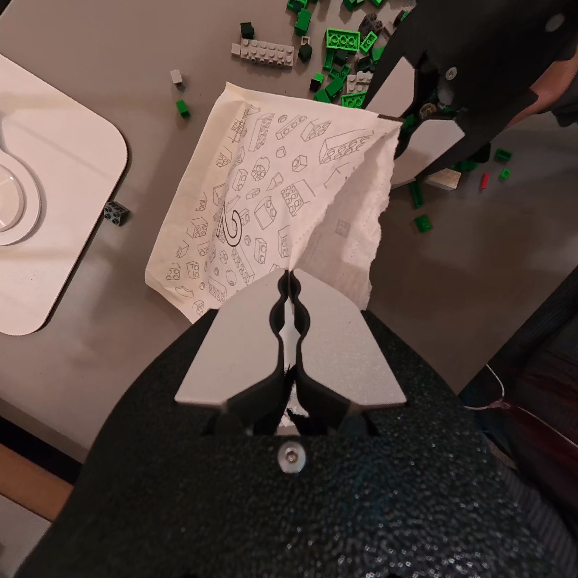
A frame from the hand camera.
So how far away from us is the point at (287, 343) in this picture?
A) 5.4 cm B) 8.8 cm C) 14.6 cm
C)
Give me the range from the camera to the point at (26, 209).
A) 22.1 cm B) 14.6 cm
A)
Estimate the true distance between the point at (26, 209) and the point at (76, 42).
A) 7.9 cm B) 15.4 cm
B)
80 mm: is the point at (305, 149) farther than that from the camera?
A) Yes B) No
A)
